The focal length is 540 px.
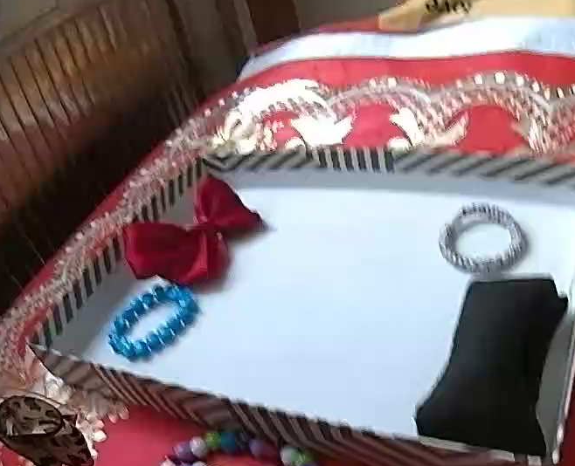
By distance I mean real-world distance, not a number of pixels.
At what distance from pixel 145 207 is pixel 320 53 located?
0.28 m

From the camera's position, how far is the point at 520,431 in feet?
0.62

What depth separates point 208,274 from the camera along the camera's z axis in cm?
37.5

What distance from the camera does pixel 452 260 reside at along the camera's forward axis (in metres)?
0.32

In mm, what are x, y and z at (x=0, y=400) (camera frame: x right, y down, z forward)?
(-141, 67, 223)

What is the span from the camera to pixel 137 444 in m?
0.28

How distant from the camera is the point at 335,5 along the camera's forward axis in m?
0.92

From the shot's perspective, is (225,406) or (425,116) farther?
(425,116)

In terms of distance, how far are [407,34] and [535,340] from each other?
42.9cm

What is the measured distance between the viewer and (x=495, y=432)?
19.2 cm

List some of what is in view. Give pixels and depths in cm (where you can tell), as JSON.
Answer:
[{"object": "blue bracelet", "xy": [151, 320]}, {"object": "striped tray", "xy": [291, 421], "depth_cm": 22.0}]

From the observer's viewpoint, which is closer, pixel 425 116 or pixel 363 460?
pixel 363 460

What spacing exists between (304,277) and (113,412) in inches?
5.86

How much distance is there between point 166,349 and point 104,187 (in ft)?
1.47

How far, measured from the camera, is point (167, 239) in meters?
0.39

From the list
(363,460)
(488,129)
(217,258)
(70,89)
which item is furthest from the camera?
(70,89)

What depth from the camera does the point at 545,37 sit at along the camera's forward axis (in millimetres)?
460

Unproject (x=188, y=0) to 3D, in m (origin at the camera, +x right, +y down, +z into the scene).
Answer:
(-0.175, -0.374, 0.800)
